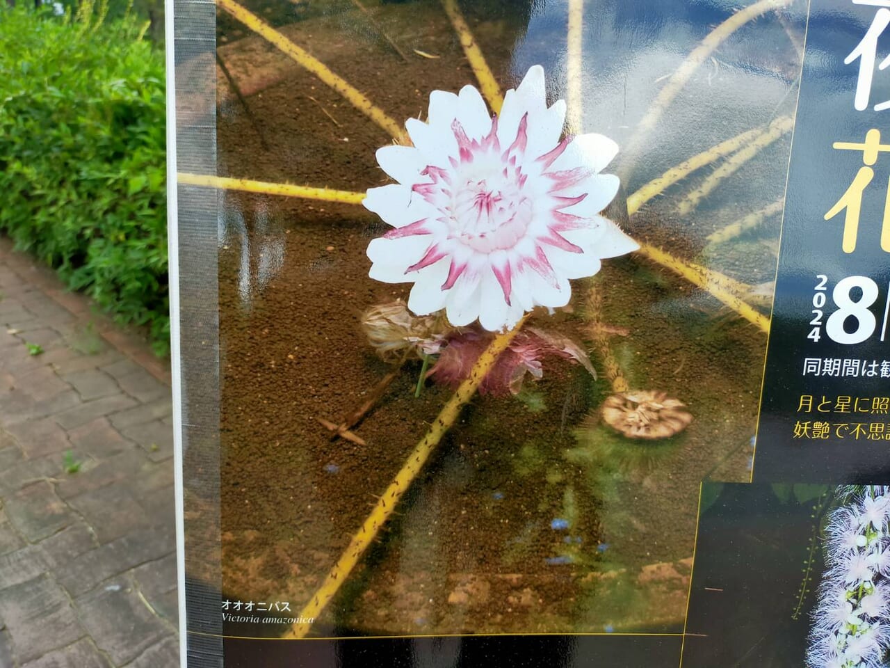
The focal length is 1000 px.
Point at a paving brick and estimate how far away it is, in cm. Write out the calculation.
Position in the image: (117, 557)
Edges: (60, 582), (174, 531)
Apparent size = √((174 - 60)² + (582 - 531)²) = 125 px
Real size ≈ 18.0 cm
Depth = focal length × real size / apparent size = 1000 × 18.0 / 125 = 144.0 cm
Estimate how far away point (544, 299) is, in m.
0.772
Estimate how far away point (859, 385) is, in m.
0.798
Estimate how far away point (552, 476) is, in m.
0.801
